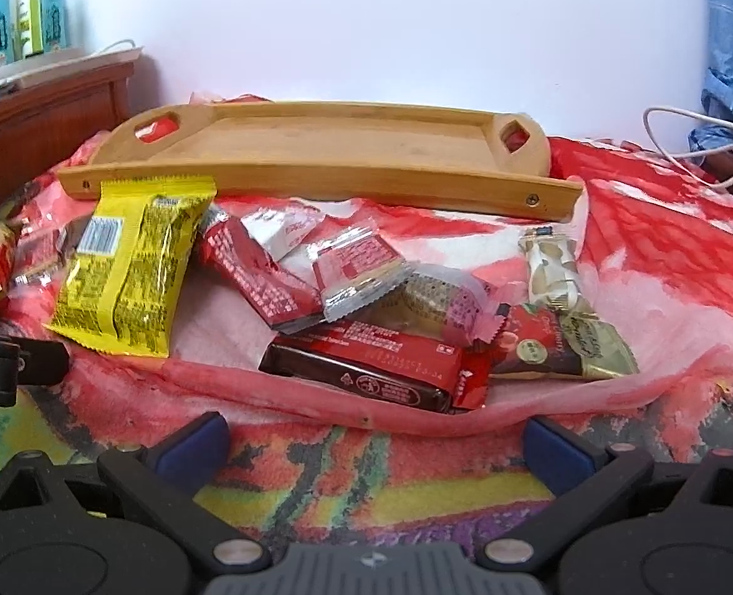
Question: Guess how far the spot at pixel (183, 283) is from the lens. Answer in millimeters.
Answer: About 211 mm.

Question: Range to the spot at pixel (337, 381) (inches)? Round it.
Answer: About 6 in.

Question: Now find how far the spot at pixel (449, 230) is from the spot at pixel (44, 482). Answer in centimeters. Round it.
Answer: About 23 cm.

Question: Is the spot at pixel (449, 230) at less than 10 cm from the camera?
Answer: No.

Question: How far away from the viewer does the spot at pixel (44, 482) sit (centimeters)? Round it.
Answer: About 6 cm.

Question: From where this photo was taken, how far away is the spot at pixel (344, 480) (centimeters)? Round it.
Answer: About 14 cm.

